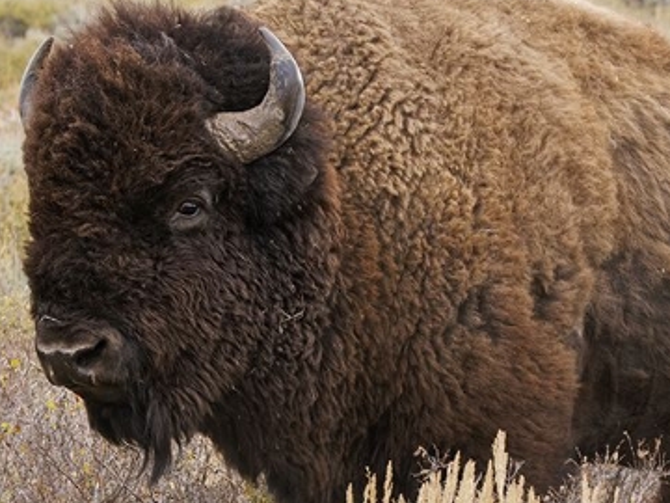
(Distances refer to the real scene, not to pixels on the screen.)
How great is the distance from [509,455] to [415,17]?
145 cm

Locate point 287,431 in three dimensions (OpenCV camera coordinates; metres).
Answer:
(-0.12, 0.47, 6.49)

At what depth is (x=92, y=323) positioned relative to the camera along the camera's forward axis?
5761 millimetres

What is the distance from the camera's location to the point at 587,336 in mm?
6969

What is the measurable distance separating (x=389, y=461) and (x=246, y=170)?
87cm

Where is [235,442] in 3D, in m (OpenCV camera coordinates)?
(-0.27, 0.51, 6.68)

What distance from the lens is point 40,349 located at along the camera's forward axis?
572 centimetres

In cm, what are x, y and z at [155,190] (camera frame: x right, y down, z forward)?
(-43, -14, 598)

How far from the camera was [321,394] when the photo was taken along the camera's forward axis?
6.43 meters

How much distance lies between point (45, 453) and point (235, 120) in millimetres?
1647

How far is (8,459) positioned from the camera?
7446mm

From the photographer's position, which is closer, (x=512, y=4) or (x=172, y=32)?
(x=172, y=32)

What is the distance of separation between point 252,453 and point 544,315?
86 centimetres

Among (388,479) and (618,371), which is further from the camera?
(618,371)

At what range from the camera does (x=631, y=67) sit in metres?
7.76

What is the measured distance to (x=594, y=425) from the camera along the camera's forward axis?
23.7 ft

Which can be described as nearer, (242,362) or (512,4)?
(242,362)

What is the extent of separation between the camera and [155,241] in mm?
6022

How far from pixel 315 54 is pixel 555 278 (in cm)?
91

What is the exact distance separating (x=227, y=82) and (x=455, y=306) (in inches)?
31.9

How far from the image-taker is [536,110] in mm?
6964
